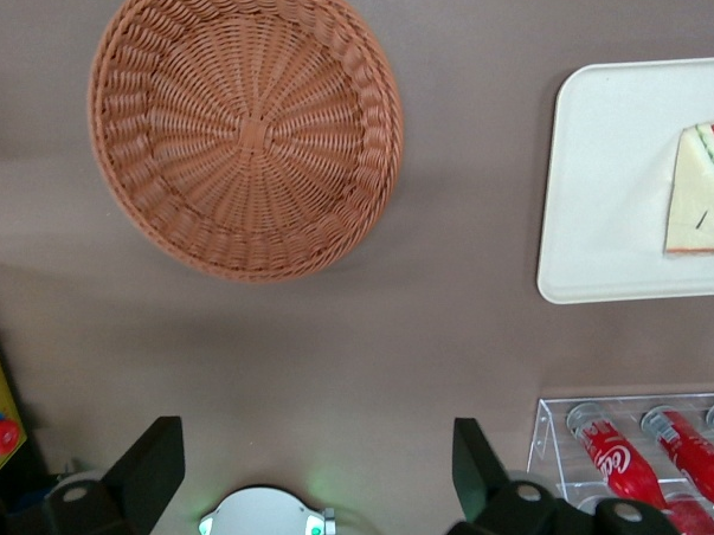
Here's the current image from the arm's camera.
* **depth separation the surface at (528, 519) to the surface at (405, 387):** 51.6 cm
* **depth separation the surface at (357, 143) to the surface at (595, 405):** 14.5 cm
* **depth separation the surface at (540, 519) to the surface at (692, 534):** 42.5 cm
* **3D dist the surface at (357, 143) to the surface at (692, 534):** 58.0 cm
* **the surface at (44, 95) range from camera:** 46.4 cm
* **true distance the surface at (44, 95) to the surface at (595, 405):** 75.1 cm
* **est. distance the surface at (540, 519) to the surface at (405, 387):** 52.8 cm
